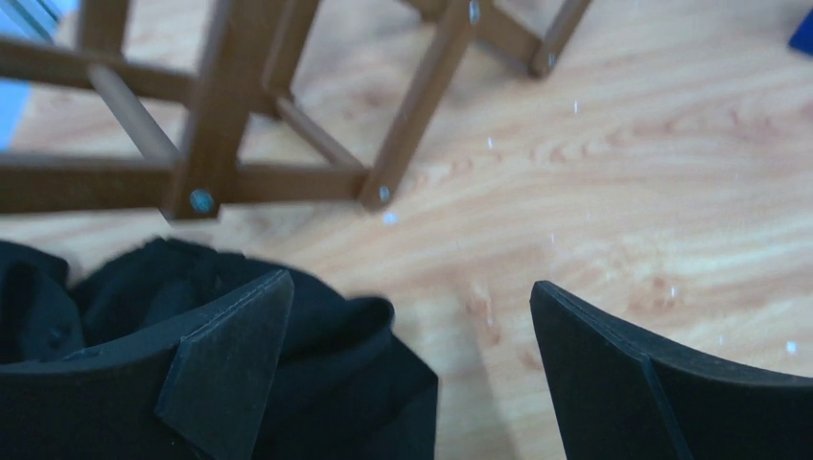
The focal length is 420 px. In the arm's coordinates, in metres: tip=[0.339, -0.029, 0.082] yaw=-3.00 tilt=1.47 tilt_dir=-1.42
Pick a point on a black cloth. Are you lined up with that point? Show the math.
Black cloth: at (351, 407)
Where the gripper would land if lowered vertically: (432, 347)
Gap right in the image ≈ -0.030 m
Gap up in the image ≈ -0.034 m
Image right, in the arm's axes = (cos(yaw), sin(yaw)) = (cos(-3.00), sin(-3.00)) = (-0.990, -0.141)
Image up, in the arm's axes = (-sin(yaw), cos(yaw)) = (0.141, -0.990)
Move = gap right × image right + gap up × image up = -0.030 × (-0.990, -0.141) + (-0.034) × (0.141, -0.990) = (0.025, 0.038) m
Goal = tip + move = (0.339, -0.029) + (0.025, 0.038) = (0.364, 0.009) m
Distance to move = √(0.025² + 0.038²) = 0.045 m
Lined up (within 0.02 m)? 0.045 ≥ 0.02, so no
